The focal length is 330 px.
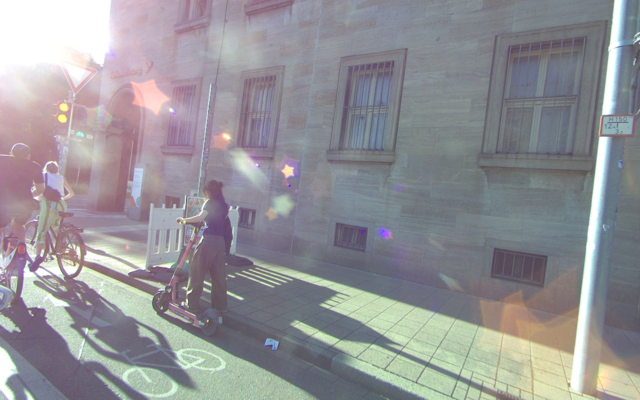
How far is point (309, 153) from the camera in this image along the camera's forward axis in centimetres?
827

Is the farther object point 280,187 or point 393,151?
point 280,187

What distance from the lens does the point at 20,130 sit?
3830cm

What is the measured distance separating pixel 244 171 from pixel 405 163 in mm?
4646

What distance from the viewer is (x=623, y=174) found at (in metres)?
3.05

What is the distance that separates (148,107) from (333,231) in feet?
29.3

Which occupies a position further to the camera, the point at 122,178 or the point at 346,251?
the point at 122,178

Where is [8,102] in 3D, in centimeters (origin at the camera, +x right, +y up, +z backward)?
(-2988, 979, -3143)

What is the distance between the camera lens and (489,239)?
240 inches

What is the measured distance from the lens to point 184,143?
1088 centimetres

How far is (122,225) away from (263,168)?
5.16 metres

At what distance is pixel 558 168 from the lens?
5547mm

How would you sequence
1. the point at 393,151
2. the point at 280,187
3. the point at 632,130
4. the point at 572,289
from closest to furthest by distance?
the point at 632,130 < the point at 572,289 < the point at 393,151 < the point at 280,187

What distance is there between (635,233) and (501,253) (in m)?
1.87

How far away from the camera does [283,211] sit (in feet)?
28.3

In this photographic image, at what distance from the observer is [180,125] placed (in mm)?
10990

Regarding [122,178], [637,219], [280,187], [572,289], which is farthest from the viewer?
[122,178]

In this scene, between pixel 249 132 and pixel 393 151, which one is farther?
pixel 249 132

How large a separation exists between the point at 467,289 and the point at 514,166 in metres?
2.32

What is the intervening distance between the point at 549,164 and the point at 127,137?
1531 cm

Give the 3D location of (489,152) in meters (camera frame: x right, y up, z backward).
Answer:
(3.15, 1.02, -6.14)

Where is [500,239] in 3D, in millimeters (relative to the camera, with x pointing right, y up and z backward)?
(3264, -536, -6007)

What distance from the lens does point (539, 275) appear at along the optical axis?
5794 mm
